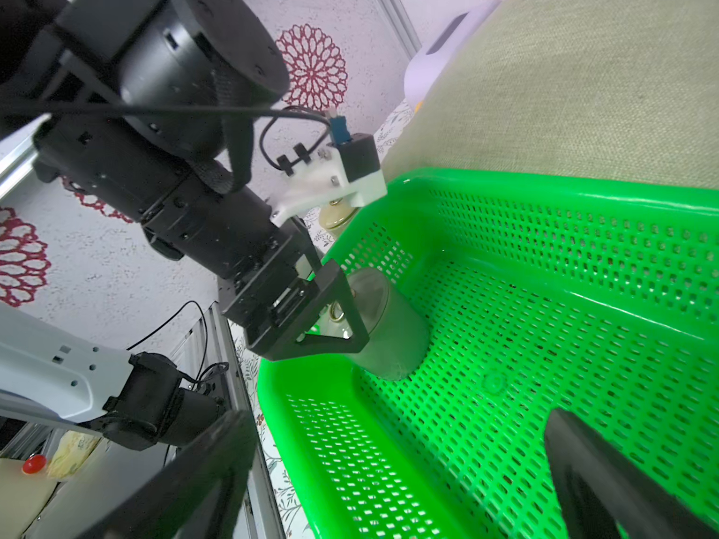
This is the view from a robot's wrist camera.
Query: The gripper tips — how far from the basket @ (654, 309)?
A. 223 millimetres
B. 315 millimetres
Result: A
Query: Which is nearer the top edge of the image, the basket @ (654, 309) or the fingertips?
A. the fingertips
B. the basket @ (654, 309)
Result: B
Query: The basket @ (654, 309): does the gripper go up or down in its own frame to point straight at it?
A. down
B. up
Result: A
